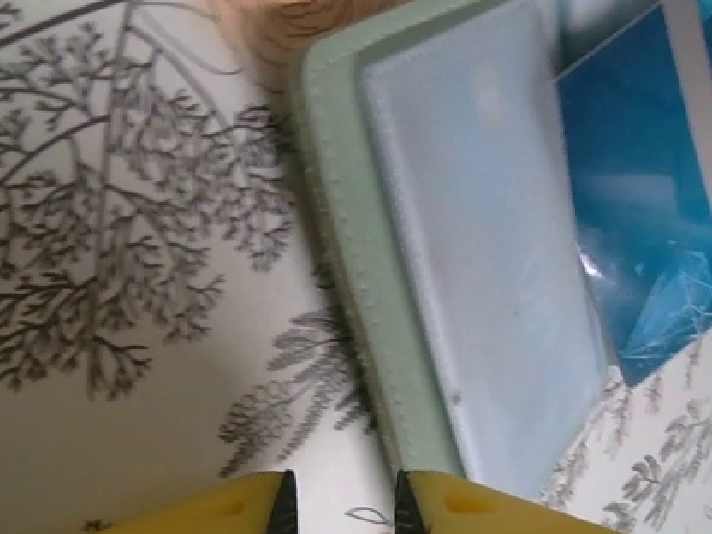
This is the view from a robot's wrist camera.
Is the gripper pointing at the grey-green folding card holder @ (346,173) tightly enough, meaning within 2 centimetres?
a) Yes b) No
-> b
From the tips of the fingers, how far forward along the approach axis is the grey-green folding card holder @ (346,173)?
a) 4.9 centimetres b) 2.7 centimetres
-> b
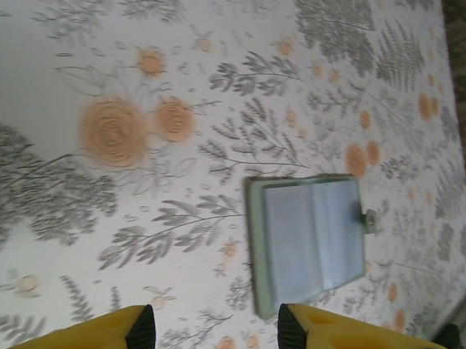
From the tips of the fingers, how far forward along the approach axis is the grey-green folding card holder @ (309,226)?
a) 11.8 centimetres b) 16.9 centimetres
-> b
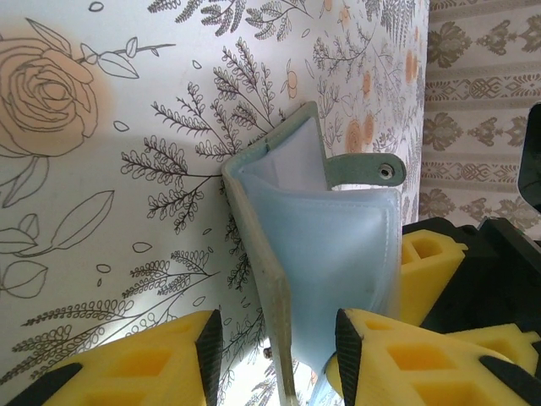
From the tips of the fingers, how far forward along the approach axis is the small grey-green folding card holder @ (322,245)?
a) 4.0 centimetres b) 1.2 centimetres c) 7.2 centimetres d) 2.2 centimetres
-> d
